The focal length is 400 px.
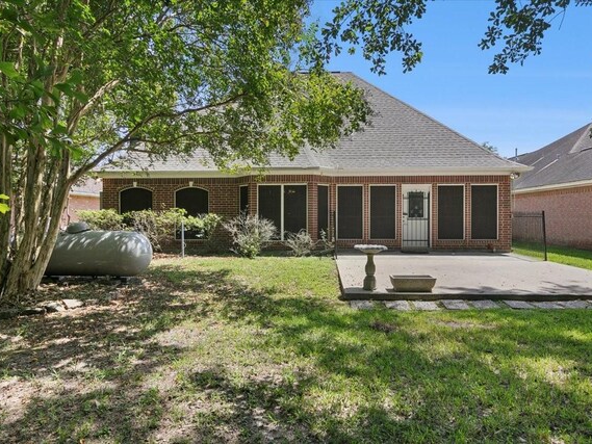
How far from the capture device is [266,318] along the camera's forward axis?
5.56 metres

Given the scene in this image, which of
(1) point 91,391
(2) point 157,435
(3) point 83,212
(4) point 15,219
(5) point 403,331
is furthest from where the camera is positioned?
(3) point 83,212

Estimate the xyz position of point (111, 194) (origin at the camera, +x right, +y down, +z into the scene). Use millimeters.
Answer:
(-6546, -964, 14323)

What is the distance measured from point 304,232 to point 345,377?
9811 mm

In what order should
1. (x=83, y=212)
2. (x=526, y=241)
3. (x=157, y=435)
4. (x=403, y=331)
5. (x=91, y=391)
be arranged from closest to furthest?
(x=157, y=435)
(x=91, y=391)
(x=403, y=331)
(x=83, y=212)
(x=526, y=241)

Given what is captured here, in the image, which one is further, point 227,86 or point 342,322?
point 227,86

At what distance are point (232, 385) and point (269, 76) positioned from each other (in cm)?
493

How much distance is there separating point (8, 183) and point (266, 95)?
4.29 m

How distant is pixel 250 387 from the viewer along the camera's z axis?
3.42 m

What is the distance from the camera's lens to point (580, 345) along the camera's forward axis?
14.4ft

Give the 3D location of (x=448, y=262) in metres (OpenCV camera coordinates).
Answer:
(4.13, 1.09, 10.75)

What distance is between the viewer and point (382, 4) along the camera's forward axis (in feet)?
13.7

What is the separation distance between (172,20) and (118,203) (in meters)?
8.68

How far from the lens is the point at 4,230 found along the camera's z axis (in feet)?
20.6

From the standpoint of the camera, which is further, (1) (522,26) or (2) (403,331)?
(2) (403,331)

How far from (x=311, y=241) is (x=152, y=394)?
975cm

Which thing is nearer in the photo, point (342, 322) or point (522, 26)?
point (522, 26)

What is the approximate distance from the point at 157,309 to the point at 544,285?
691 centimetres

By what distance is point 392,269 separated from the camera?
951cm

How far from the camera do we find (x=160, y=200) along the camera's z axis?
1414cm

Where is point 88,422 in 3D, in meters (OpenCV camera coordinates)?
(-1.47, 1.42, 2.86)

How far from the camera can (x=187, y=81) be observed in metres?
6.20

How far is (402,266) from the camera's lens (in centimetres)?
1005
